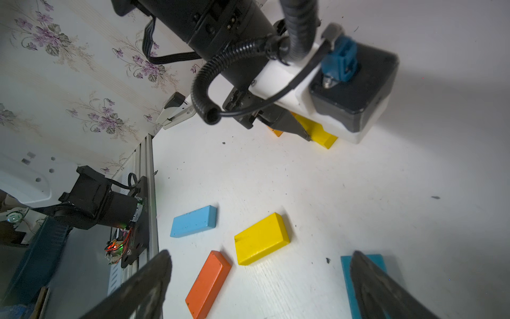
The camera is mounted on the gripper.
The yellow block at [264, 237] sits ten centimetres from the gripper's fingertips.
